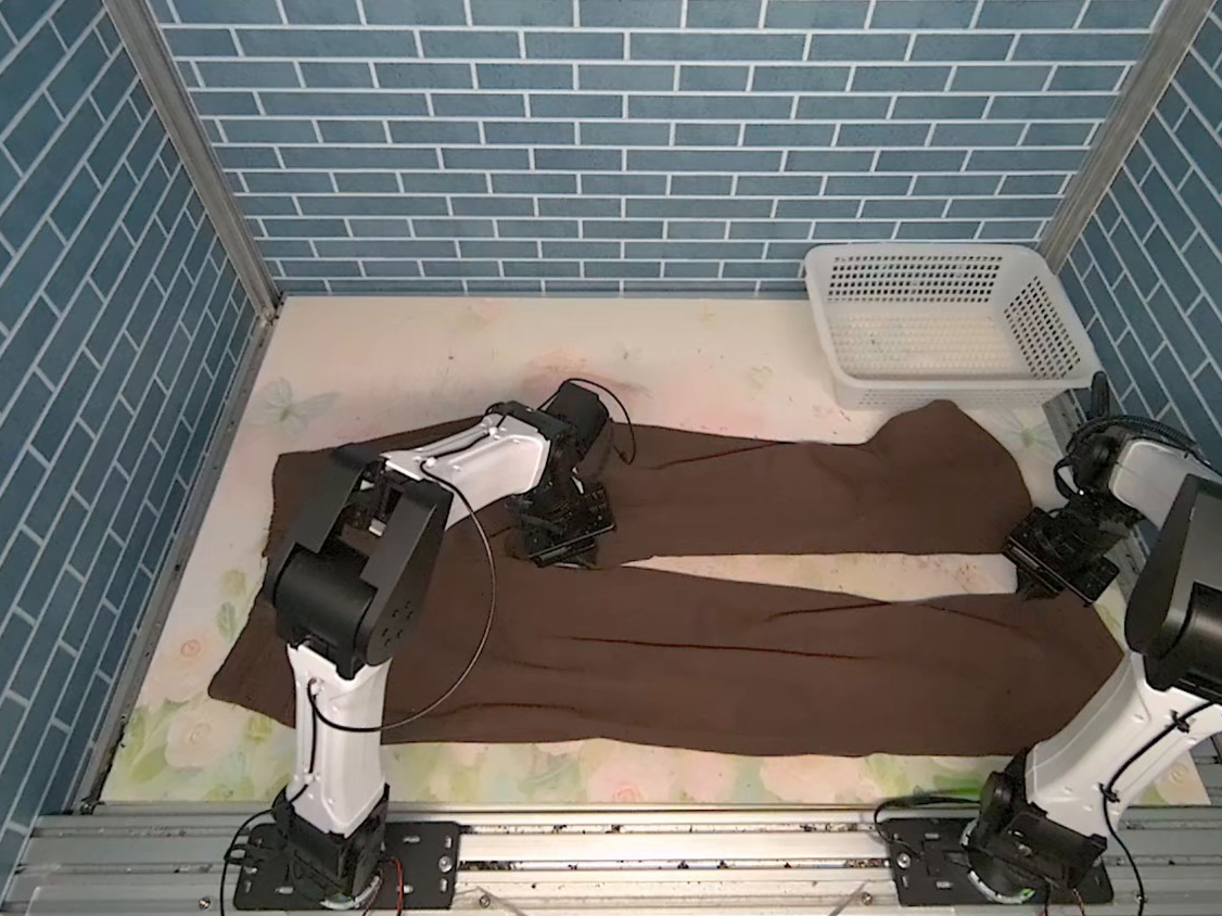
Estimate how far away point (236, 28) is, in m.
0.938
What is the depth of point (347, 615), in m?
0.519
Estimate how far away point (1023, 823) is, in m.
0.656
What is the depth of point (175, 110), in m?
0.984
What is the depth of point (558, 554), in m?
0.870
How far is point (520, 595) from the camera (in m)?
0.921
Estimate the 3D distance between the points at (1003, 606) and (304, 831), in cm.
75.2
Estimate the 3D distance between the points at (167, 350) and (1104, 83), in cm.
122.1
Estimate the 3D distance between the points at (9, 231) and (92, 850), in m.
0.855
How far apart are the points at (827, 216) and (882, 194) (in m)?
0.080
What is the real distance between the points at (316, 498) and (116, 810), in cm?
52.6
